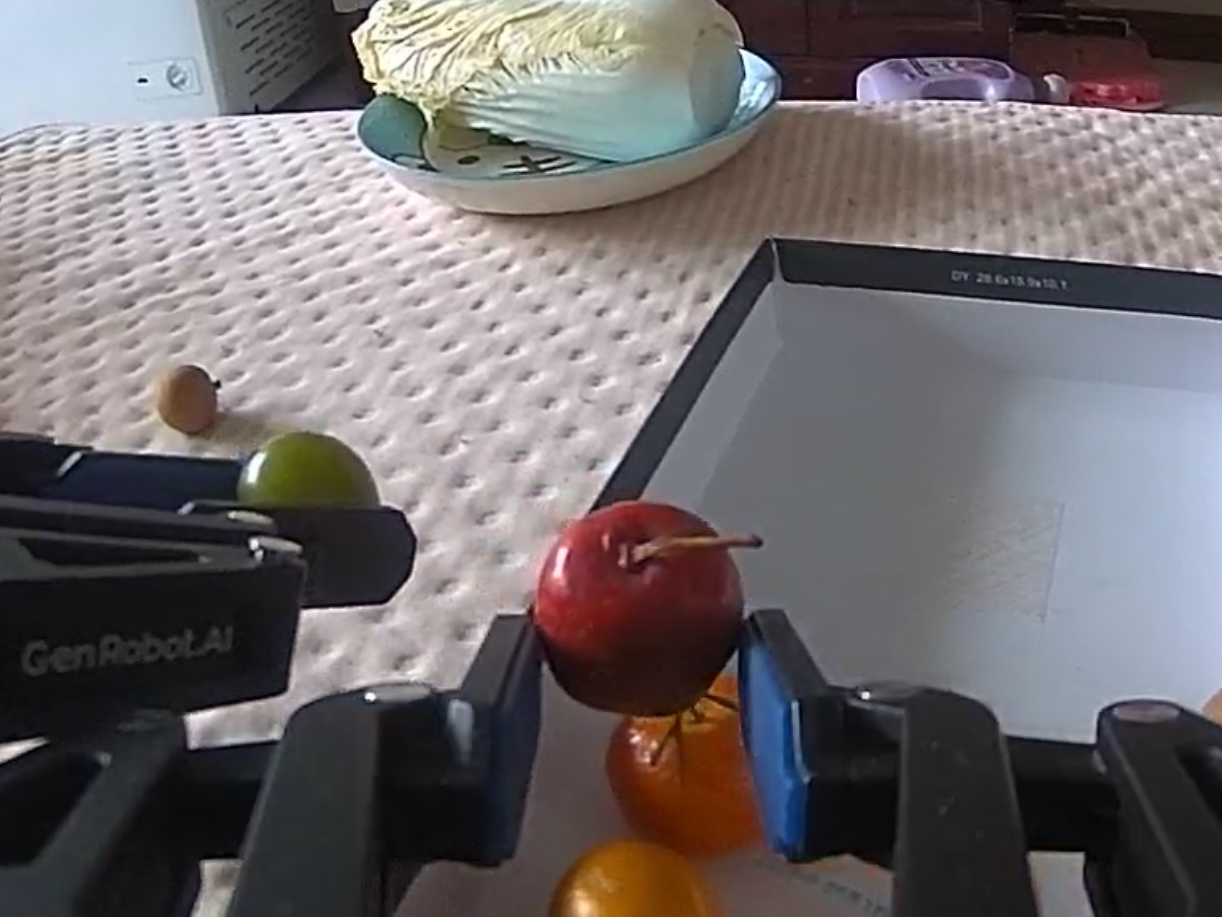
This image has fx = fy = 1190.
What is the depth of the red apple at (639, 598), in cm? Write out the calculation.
Actual size ~ 2.6 cm
Endpoints: (616, 712), (660, 503)
Size in pixels = sqrt((660 - 616)**2 + (712 - 503)**2) = 214 px
Depth = focal length * actual size / size in pixels = 1190 * 2.6 / 214 = 14.5 cm
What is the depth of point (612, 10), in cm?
50.6
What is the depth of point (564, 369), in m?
0.404
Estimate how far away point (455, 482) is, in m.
0.357
